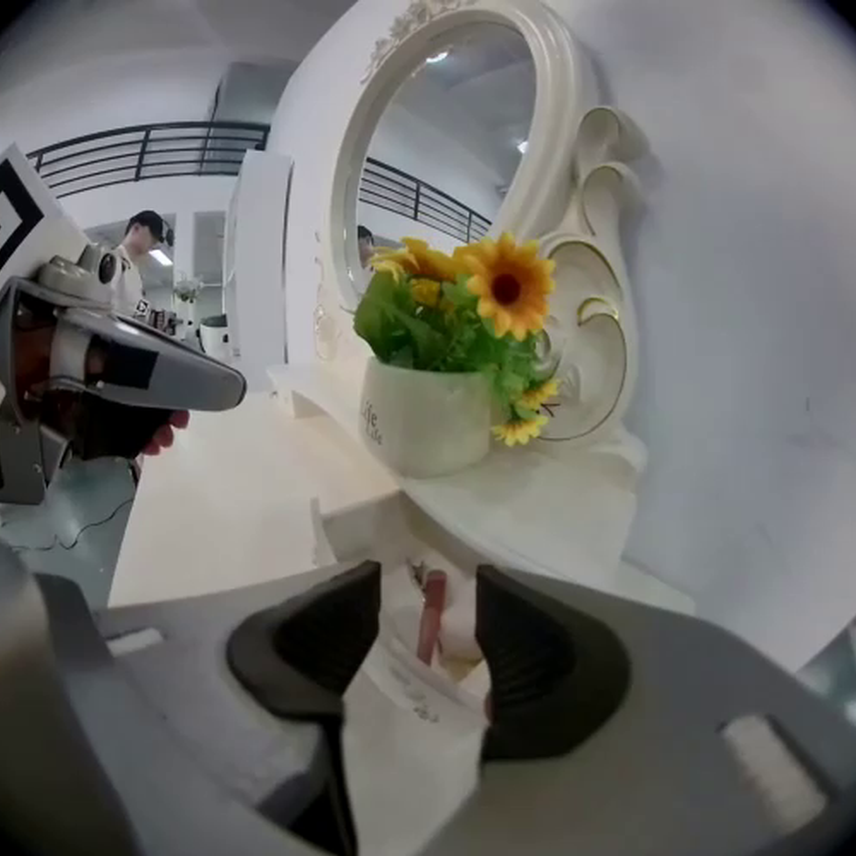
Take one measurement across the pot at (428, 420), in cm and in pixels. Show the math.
Actual size ≈ 7.6 cm
Opposite edges: (416, 478), (432, 371)
Size in the image = sqrt((432 - 416)^2 + (478 - 371)^2) = 108 px
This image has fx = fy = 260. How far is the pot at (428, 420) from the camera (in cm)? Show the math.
Distance = focal length * actual size / size in the image = 260 * 7.6 / 108 = 18.3 cm
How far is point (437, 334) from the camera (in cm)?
15.2
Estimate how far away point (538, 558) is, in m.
0.13
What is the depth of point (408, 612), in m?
0.17
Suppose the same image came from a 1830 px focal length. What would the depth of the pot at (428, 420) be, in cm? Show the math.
Distance = focal length * actual size / size in the image = 1830 * 7.6 / 108 = 128.8 cm
